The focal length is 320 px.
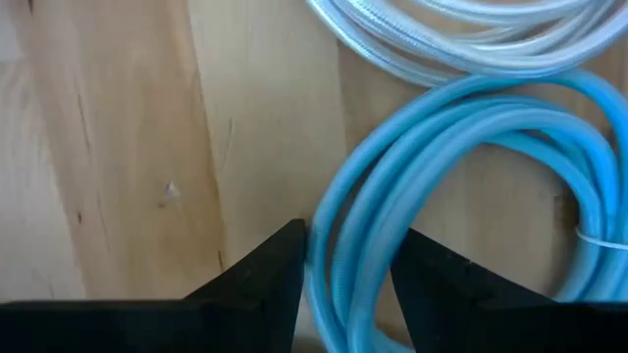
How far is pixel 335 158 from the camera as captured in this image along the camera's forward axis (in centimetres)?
11.4

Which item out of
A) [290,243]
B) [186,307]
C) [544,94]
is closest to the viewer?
[186,307]

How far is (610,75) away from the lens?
0.357ft

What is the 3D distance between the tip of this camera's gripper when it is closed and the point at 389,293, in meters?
0.029

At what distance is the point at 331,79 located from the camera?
109mm

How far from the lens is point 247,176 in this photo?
0.370 feet

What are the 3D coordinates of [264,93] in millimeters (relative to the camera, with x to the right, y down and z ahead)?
(-18, -30, 110)

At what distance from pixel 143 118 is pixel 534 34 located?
0.413 ft

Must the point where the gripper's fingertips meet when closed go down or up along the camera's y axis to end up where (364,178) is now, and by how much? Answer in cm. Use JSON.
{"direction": "up", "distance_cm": 2.0}

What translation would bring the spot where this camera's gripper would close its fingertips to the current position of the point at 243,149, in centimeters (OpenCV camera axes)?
(-3.6, -3.0, 0.1)

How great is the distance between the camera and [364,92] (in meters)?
0.110

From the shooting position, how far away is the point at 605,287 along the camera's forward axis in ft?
0.368

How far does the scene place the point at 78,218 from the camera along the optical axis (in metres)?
0.102

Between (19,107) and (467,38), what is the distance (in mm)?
136

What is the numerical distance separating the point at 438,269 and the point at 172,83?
95 mm

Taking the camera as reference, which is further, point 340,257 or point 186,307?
point 340,257

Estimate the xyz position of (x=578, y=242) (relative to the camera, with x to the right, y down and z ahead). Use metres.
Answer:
(0.098, 0.023, 0.118)

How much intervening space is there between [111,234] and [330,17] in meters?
0.099

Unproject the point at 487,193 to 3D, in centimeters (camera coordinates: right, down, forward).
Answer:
(6.2, 0.5, 11.5)

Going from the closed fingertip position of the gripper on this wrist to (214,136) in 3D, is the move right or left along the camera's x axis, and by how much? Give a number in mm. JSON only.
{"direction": "left", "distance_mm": 45}

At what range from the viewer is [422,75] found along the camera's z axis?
102 mm

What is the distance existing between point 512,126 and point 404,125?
1.26 inches

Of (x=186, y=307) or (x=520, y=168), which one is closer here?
(x=186, y=307)

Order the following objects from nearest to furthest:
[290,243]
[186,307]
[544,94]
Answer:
[186,307] → [290,243] → [544,94]

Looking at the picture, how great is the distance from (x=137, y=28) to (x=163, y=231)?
66mm

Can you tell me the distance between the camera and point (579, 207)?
4.49 inches
